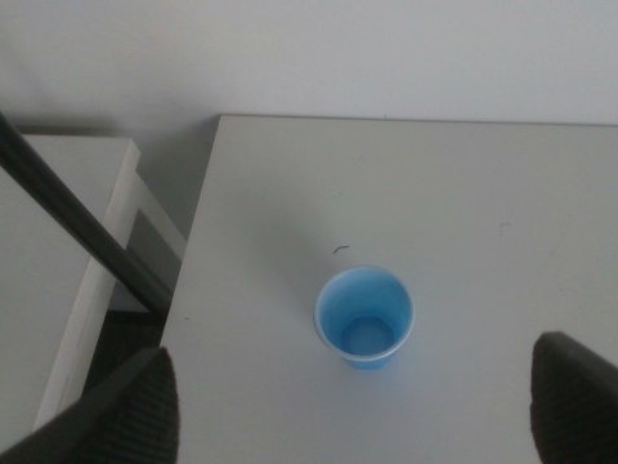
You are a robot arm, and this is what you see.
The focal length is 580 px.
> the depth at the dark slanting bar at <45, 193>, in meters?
0.372
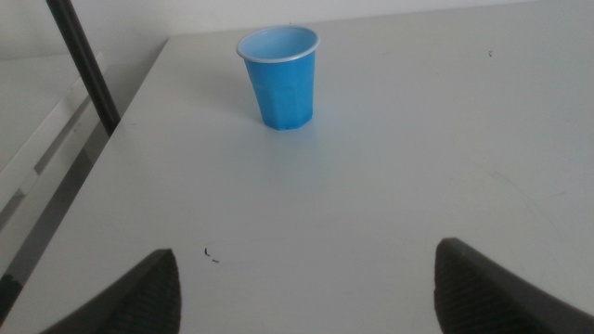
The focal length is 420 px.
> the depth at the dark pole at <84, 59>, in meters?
0.417
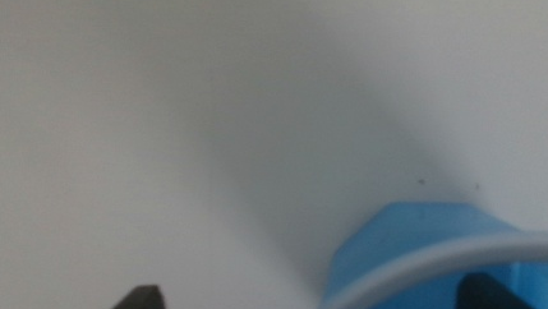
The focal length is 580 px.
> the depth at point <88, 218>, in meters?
0.163
